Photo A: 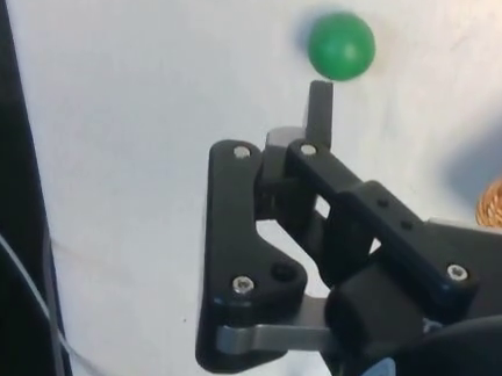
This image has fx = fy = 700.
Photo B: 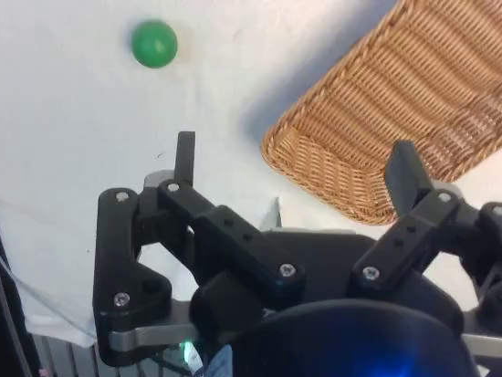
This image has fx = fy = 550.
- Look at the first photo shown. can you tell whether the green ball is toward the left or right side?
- right
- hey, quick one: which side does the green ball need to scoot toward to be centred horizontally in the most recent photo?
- right
